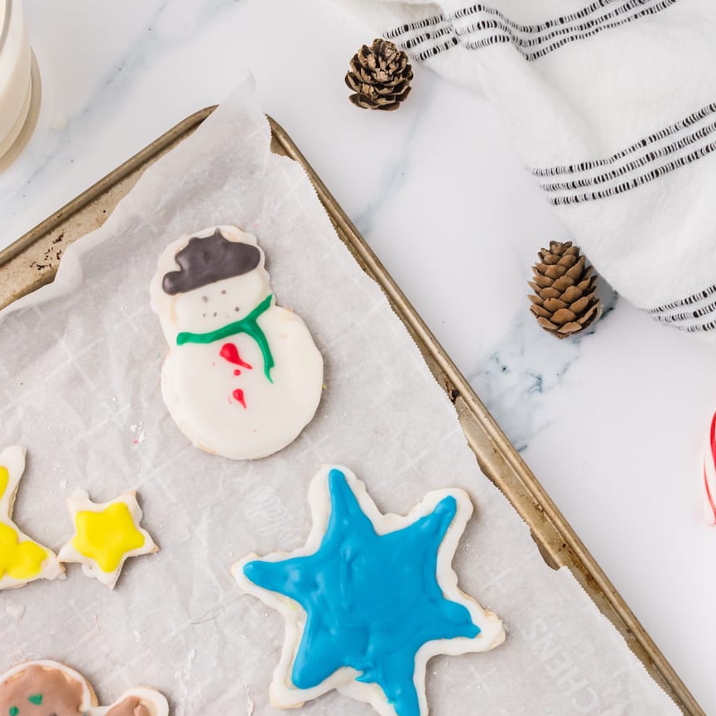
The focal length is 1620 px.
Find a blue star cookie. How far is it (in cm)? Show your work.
Position in the image: (371, 601)
Opposite edges: (362, 482), (362, 699)
Apparent size = 699 - 482 = 217 px
Actual size ≈ 8.1 cm
Depth = focal length · actual size / apparent size = 1620 · 8.1 / 217 = 60.5 cm
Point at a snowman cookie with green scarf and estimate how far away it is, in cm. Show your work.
Position in the image: (233, 348)
Opposite edges: (198, 233), (266, 453)
Apparent size = √((266 - 198)² + (453 - 233)²) = 230 px
Actual size ≈ 8.7 cm
Depth = focal length · actual size / apparent size = 1620 · 8.7 / 230 = 61.3 cm
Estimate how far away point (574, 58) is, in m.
0.604
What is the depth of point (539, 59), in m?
0.608
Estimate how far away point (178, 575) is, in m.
0.614
